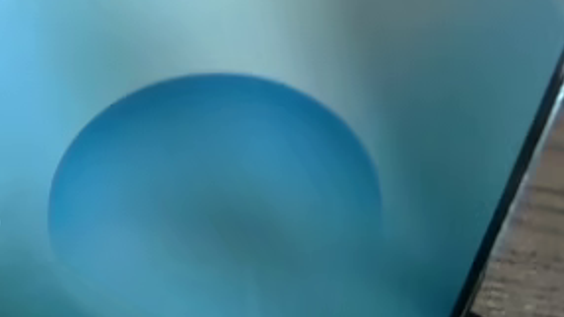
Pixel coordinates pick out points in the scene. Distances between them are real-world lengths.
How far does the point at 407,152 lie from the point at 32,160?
43 mm

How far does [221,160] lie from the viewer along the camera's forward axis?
0.074 metres

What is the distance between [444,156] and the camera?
0.258ft

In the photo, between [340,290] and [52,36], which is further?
[340,290]

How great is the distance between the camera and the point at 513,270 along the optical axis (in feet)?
0.327

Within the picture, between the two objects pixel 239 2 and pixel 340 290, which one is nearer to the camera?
pixel 239 2

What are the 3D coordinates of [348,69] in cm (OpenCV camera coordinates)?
(0.7, -1.0, 7.1)

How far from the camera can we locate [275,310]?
0.086 metres

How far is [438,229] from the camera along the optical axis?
8.4cm

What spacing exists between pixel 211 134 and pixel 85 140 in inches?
0.56

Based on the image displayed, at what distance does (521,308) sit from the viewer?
10.3 cm

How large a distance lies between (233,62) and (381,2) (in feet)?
0.053

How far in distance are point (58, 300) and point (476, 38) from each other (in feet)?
0.192

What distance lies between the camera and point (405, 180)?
0.260ft

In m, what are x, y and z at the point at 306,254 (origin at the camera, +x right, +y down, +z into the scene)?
(0.003, 0.012, 0.082)

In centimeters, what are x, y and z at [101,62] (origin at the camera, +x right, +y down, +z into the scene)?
(-1.9, -1.0, 6.6)

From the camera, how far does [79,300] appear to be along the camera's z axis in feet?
0.263

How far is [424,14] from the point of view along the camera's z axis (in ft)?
0.227
